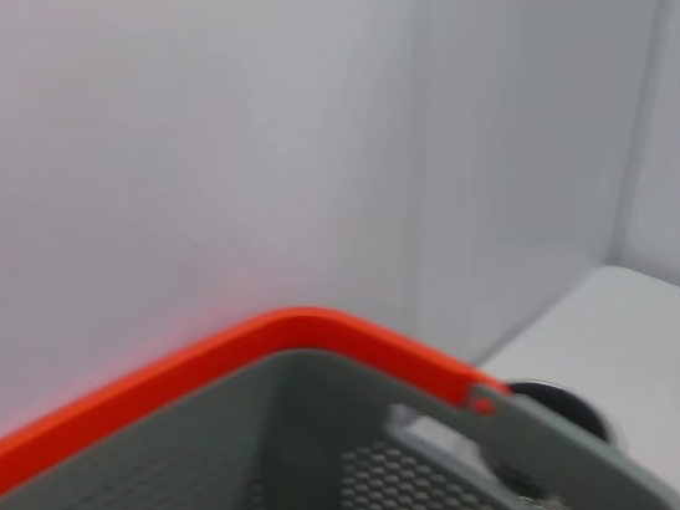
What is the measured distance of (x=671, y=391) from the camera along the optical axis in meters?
0.674

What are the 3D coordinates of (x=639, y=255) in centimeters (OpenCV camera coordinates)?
(33.6, 0.1, 86.1)

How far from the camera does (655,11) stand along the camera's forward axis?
2.402ft

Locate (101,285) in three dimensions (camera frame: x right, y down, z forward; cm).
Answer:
(-11.3, 1.5, 36.0)

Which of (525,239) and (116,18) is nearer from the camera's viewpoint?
(116,18)

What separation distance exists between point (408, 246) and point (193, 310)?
0.630ft

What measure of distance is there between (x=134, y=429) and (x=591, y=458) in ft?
0.722

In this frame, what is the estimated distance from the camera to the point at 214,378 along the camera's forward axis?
0.413 m

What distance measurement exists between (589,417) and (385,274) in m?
0.163

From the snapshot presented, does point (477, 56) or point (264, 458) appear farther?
point (477, 56)

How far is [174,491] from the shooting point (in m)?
0.418

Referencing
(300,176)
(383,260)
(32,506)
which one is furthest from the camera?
(383,260)

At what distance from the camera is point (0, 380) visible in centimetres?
33.6

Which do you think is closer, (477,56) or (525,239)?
(477,56)

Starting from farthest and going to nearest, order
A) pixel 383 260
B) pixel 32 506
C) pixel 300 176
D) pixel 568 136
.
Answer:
pixel 568 136, pixel 383 260, pixel 300 176, pixel 32 506

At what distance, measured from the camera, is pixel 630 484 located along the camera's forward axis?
1.085 ft

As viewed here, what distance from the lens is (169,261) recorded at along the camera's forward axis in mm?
386

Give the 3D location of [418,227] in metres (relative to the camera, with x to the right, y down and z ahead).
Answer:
(0.057, -0.020, 0.548)

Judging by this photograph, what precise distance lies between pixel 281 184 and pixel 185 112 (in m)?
0.082

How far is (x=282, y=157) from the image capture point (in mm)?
422

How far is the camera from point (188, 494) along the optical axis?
1.398 feet

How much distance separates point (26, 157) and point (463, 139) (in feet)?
1.077

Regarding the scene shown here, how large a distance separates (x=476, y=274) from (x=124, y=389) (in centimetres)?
34.8
